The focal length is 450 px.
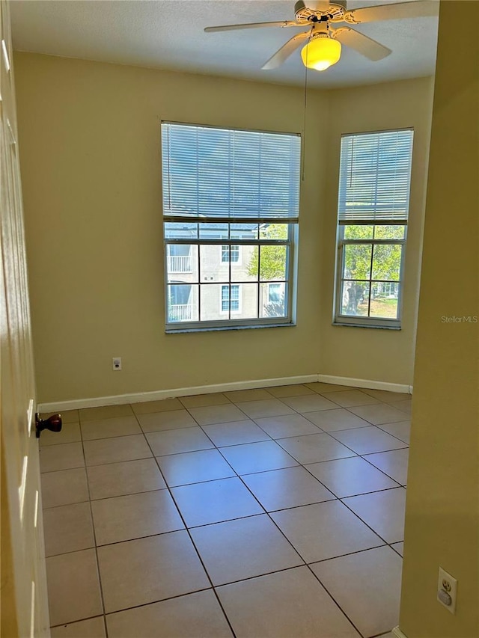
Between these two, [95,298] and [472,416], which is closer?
[472,416]

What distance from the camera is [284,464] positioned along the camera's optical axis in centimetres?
288

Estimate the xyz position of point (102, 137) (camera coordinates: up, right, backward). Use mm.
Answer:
(1413, -1061, -3533)

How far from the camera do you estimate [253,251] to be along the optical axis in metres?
4.20

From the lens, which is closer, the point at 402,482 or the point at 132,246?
the point at 402,482

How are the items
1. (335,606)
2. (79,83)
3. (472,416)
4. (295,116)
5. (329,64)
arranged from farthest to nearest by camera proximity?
(295,116), (79,83), (329,64), (335,606), (472,416)

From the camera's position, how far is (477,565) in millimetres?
1256

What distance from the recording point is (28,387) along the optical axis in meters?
1.06

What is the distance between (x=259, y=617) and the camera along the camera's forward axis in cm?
171

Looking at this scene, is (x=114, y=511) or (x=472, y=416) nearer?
(x=472, y=416)

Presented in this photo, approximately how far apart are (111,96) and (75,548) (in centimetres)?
312

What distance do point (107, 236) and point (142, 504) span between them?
2.13 meters

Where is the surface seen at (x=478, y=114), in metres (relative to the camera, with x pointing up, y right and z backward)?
(0.53, 0.62, -1.18)

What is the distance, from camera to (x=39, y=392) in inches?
142

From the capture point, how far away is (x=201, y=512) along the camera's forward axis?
2363 millimetres

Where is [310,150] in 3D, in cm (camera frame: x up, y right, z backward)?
(154, 65, -417)

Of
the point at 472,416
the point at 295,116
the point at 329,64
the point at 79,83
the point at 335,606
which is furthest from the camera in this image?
the point at 295,116

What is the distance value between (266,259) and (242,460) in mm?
1990

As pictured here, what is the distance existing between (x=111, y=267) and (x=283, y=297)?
5.40ft

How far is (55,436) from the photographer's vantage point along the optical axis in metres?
3.25

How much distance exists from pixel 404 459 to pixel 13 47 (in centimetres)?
387

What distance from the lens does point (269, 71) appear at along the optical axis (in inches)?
143

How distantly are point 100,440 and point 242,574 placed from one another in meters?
1.61
